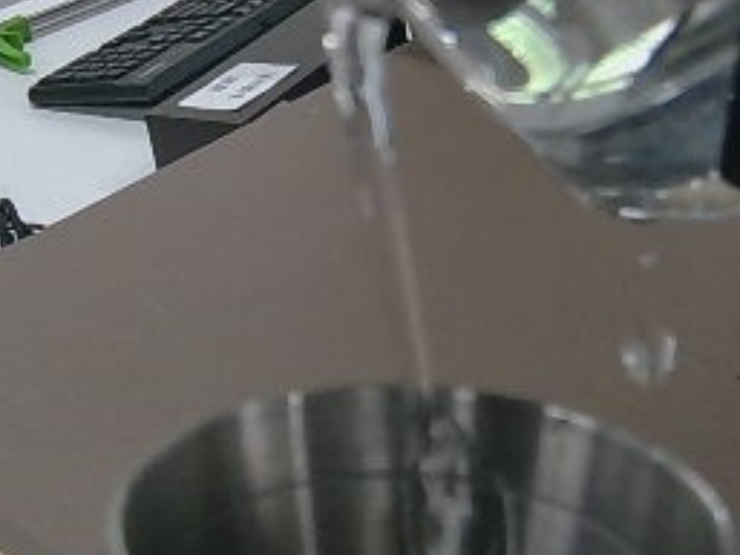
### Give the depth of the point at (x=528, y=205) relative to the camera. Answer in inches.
It's 24.6 in away.

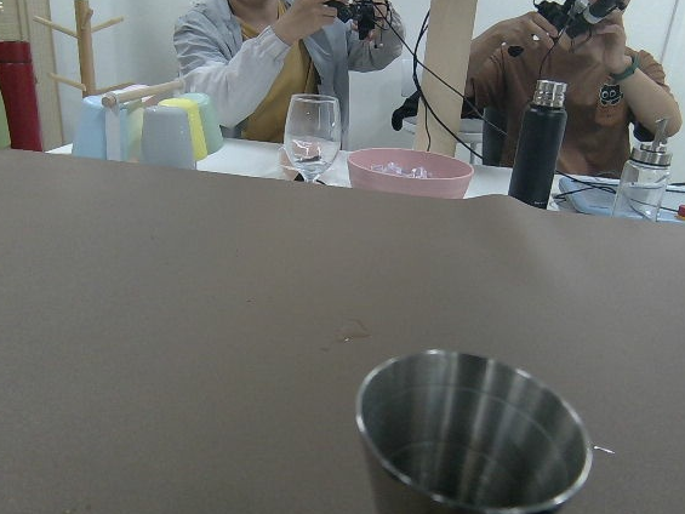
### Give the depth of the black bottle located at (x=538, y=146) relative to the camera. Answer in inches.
It's 36.9 in away.

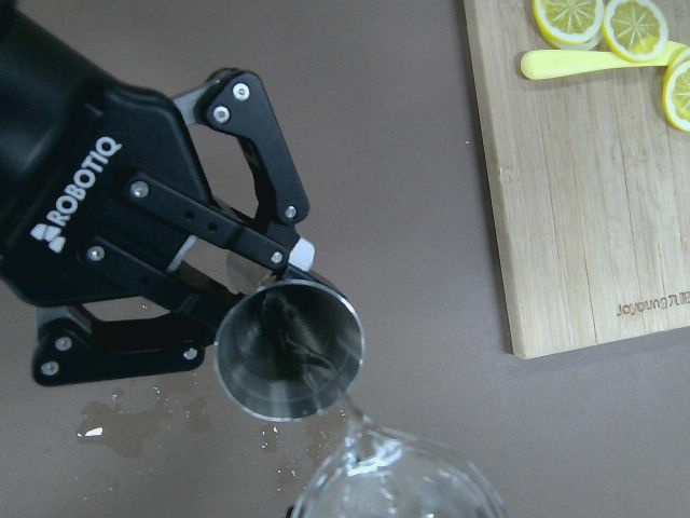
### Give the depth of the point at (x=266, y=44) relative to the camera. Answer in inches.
It's 14.5 in away.

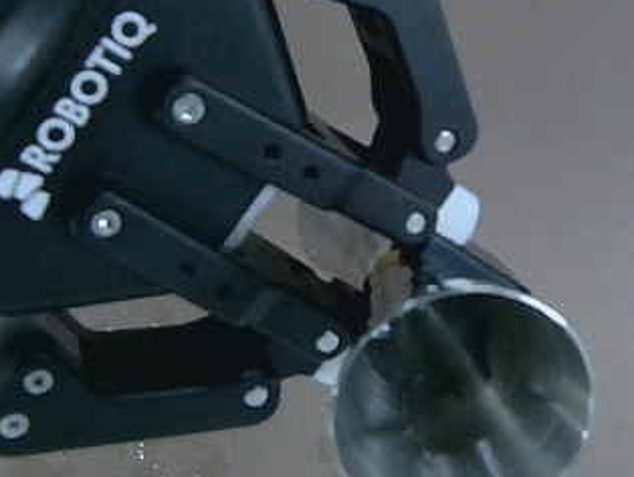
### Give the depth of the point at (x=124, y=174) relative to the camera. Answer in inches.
It's 7.0 in away.

